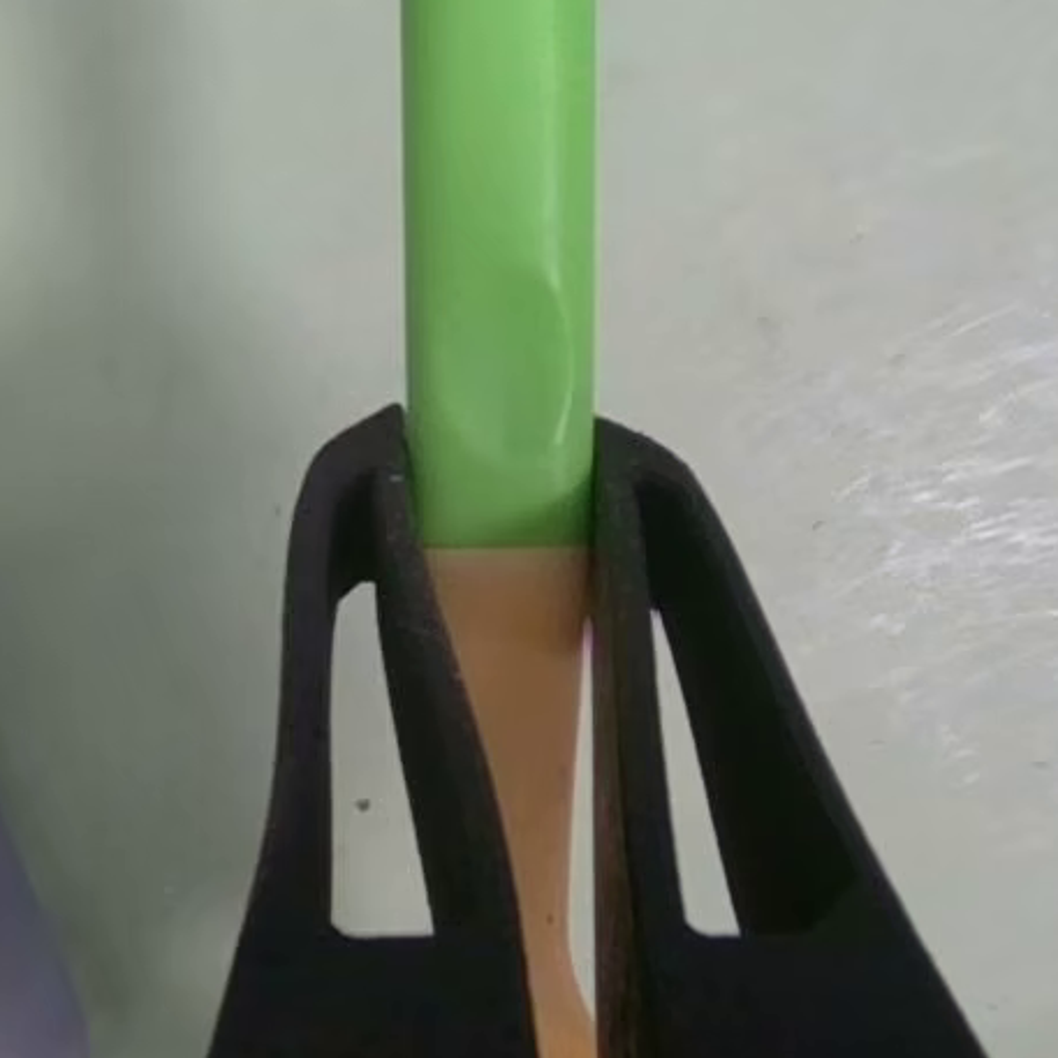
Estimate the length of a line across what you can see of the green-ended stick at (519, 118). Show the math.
Physical size ≈ 1.4 cm
Edge pixels: (403, 118), (593, 118)
Size in pixels = 593 − 403 = 190 px
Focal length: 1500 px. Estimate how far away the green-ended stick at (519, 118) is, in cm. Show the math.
Distance from the camera = focal length × physical size / size in pixels = 1500 × 1.4 / 190 = 11.1 cm
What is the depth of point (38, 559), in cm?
18.9
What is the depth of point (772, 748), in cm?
9.4
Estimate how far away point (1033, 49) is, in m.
0.19
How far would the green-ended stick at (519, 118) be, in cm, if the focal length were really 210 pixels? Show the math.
Distance from the camera = focal length × physical size / size in pixels = 210 × 1.4 / 190 = 1.5 cm
